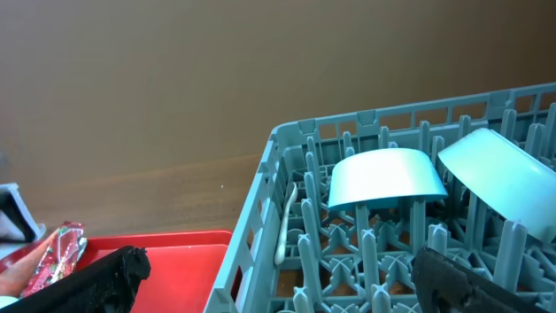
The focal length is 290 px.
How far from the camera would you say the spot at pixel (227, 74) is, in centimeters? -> About 58.3 cm from the camera.
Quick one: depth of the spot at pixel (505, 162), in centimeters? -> Approximately 23.6 cm.
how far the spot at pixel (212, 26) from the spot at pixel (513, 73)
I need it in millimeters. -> Close to 578 mm.
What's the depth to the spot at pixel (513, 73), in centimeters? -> Roughly 53.8 cm.
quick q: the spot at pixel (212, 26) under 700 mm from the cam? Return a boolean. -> true
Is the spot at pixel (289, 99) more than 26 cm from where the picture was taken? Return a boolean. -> true
